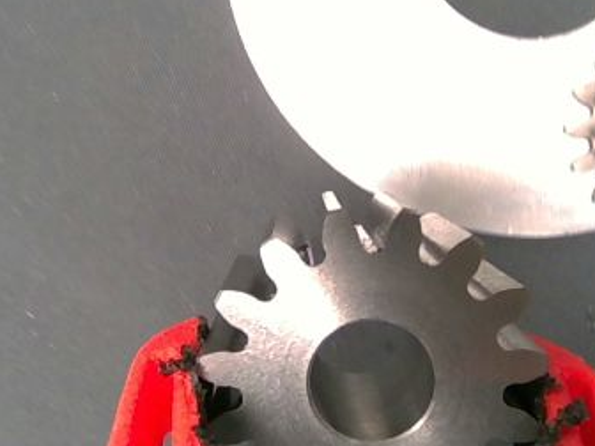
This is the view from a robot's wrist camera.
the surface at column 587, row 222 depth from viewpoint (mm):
148
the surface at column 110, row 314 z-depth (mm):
158
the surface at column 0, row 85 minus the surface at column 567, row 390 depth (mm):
78
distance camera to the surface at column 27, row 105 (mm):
158
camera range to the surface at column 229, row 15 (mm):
157
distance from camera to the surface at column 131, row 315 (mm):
158
